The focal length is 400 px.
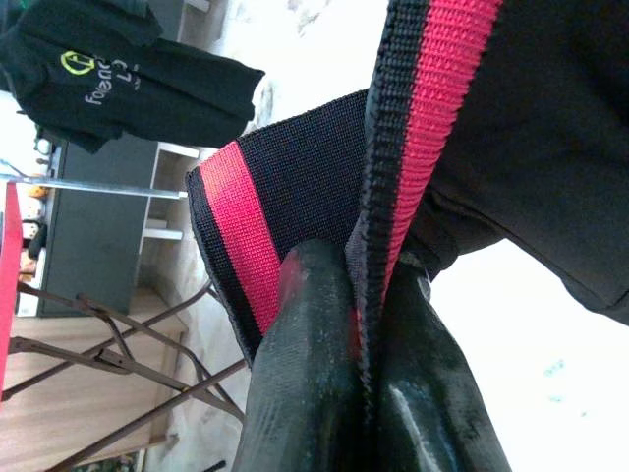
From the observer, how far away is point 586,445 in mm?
535

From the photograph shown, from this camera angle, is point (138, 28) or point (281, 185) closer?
point (281, 185)

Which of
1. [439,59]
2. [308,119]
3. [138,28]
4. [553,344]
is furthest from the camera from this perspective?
[138,28]

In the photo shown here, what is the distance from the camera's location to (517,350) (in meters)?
0.611

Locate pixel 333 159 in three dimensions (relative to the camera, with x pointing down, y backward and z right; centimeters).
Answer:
(-2.0, -10.7, 0.4)

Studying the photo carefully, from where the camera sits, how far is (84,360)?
0.731 m

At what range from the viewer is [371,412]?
0.185 ft

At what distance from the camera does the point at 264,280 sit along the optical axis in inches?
4.35

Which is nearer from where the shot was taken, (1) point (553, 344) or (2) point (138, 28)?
(1) point (553, 344)

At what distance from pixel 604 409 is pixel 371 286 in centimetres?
64.0

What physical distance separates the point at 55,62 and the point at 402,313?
3.301 feet

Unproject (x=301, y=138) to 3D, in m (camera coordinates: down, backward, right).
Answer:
(-0.026, -0.107, -0.004)

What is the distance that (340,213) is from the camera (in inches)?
4.27

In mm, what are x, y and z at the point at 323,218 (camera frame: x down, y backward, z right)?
(-4, -109, 2)

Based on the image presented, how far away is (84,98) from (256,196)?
974 mm

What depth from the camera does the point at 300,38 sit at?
111.3cm

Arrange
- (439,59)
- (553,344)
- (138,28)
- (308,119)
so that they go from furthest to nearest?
(138,28), (553,344), (308,119), (439,59)

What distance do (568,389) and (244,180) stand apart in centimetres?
63.2

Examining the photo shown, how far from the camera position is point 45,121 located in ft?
2.928

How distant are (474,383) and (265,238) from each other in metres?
0.067

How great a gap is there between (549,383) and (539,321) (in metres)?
0.089

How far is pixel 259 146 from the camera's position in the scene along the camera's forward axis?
4.19 inches

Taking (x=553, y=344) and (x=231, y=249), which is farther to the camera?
(x=553, y=344)
